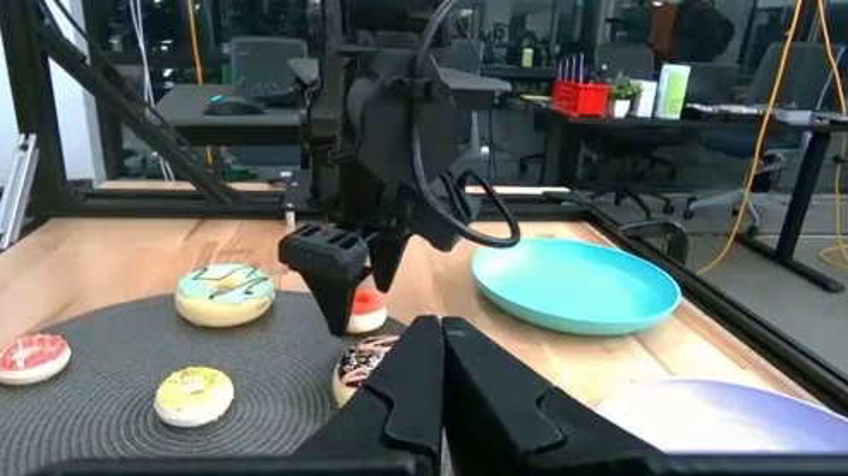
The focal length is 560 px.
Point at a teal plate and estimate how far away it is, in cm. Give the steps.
Position in the image: (575, 286)
Edges: (474, 274), (680, 300)
Size in the image = sqrt((680 - 474)**2 + (300 - 274)**2) = 208 px
Actual size ~ 19.4 cm
Depth = focal length * actual size / size in the image = 560 * 19.4 / 208 = 52.2 cm
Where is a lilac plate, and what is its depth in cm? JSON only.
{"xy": [689, 414], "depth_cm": 38.1}
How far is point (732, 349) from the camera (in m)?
0.479
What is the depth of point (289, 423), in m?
0.370
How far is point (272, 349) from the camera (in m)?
0.454
